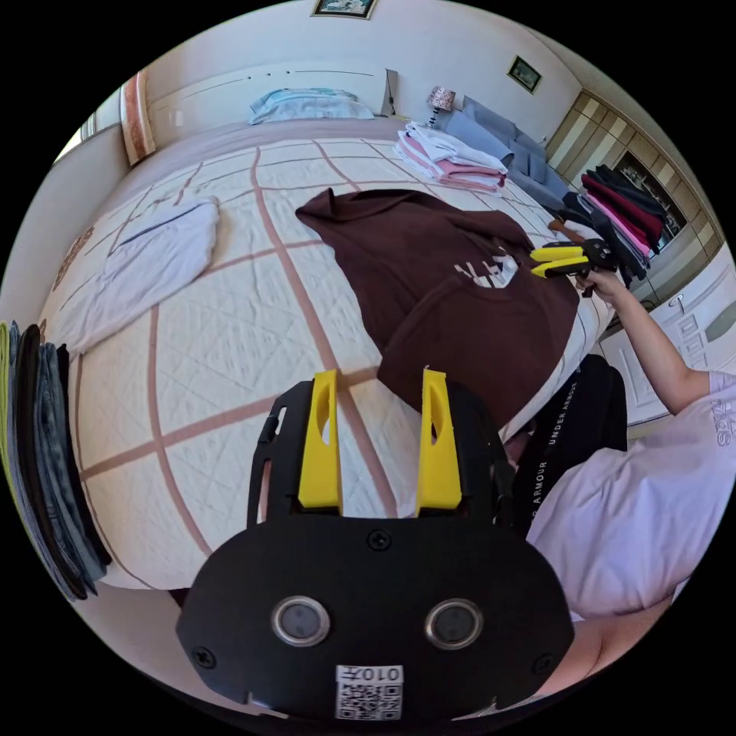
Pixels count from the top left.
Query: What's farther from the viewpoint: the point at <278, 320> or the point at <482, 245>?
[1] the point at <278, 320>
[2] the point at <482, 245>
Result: [2] the point at <482, 245>
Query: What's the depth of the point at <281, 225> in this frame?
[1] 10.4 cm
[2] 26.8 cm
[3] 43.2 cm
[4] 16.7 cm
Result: [2] 26.8 cm
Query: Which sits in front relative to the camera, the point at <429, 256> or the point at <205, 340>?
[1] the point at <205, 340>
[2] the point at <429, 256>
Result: [1] the point at <205, 340>
